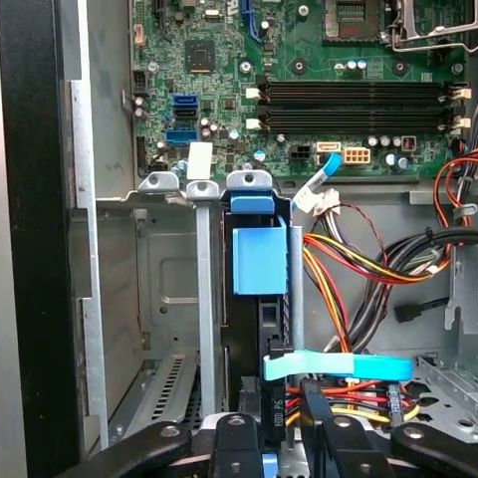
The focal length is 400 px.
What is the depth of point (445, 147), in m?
0.294
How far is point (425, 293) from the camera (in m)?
0.316
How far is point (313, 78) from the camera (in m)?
0.285
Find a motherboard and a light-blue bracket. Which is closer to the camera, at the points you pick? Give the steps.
Motherboard: pixel (287, 84), depth ≈ 28.0 cm
Light-blue bracket: pixel (368, 367), depth ≈ 15.0 cm
Comparison: 15.0 < 28.0
Answer: light-blue bracket
